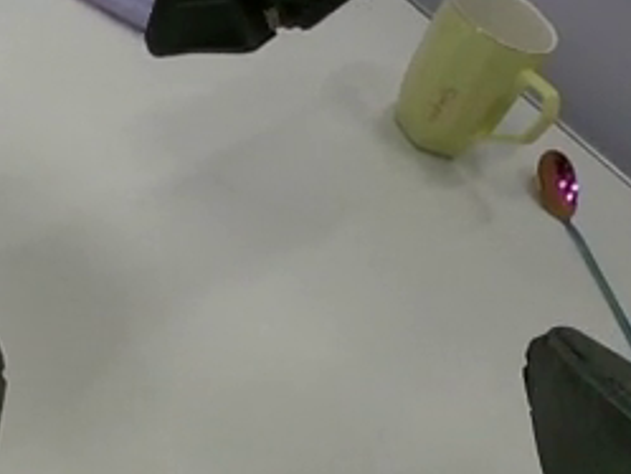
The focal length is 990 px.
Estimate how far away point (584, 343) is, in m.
0.130
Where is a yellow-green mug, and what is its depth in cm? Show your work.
Position in the image: (487, 39)
Opposite edges: (451, 155), (528, 1)
Apparent span = √((528 - 451)² + (155 - 1)²) = 172 px
True span ≈ 12.2 cm
Distance from the camera = focal length · true span / apparent span = 990 · 12.2 / 172 = 70.2 cm
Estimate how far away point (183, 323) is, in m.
0.529
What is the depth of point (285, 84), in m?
0.720
